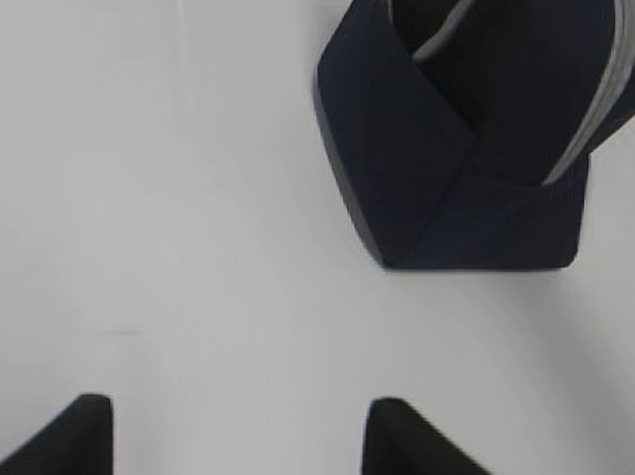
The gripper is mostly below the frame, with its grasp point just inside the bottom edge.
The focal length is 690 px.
the lunch bag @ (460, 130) ahead of fingertips along the gripper's axis - 29.9 centimeters
tool-frame planar end effector move to the lunch bag - 12.4 centimeters to the right / 1.5 centimeters up
